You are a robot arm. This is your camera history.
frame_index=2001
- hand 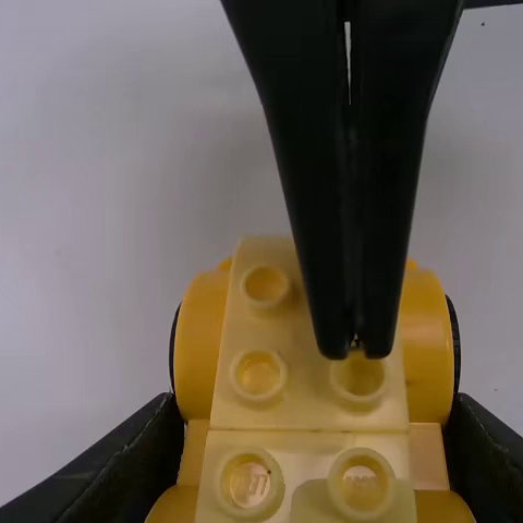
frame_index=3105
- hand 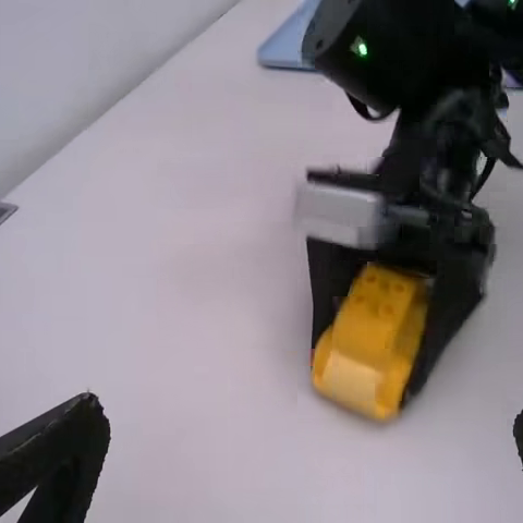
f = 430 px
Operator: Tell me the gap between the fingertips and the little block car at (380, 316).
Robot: 14.8 cm
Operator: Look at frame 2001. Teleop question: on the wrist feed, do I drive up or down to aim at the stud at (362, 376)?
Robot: up
